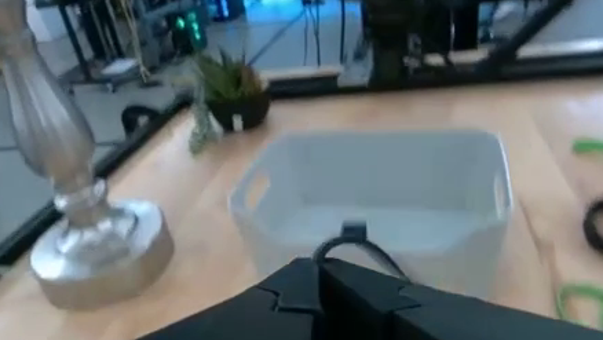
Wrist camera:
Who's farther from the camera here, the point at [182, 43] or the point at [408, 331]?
The point at [182, 43].
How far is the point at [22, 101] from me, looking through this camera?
Approximately 328 mm.
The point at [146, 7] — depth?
Approximately 4104 mm.
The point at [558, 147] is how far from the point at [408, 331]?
Approximately 503 mm.
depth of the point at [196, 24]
Approximately 4378 mm.
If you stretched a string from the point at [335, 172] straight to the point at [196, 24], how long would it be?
Approximately 4329 mm.
